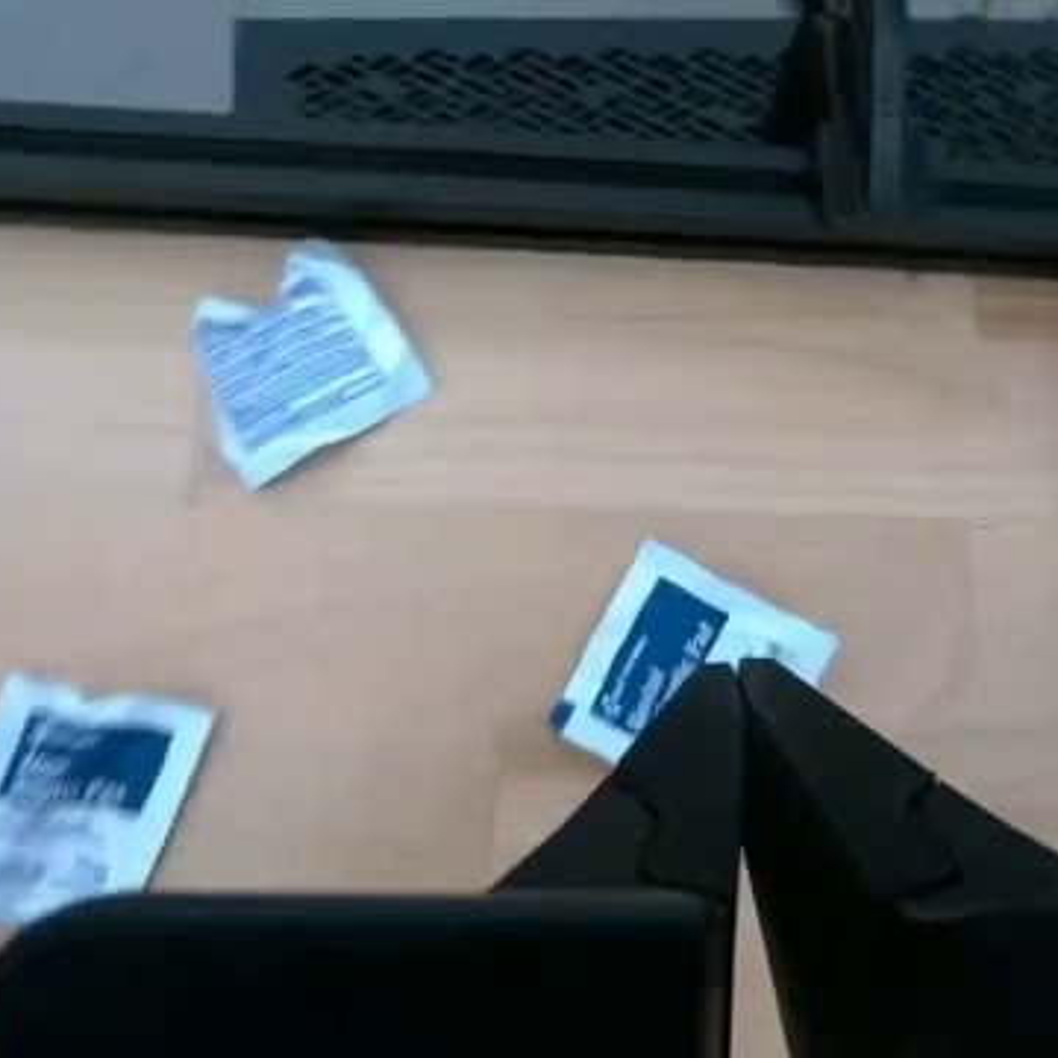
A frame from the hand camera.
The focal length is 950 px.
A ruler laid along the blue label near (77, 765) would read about 0.030 metres.
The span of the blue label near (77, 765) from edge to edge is 0.015 metres.
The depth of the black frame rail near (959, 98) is 0.261 metres.
